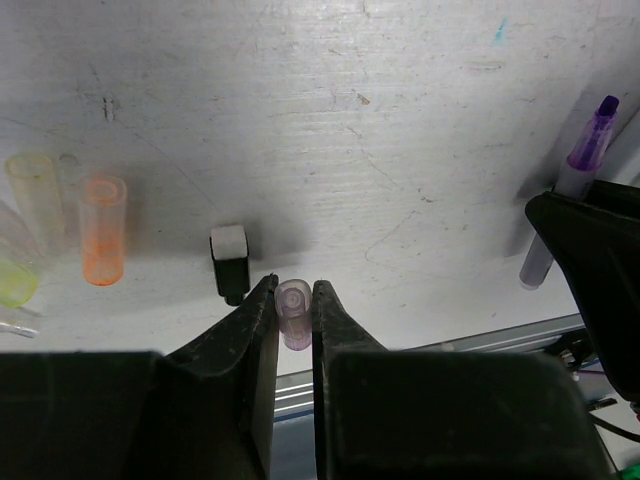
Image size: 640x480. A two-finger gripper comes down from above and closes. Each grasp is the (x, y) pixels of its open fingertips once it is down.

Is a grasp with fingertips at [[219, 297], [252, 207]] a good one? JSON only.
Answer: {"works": true}

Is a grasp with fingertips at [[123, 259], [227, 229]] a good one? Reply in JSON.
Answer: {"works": false, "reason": "finger_hits_object"}

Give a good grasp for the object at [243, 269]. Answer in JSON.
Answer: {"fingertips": [[181, 263], [275, 252]]}

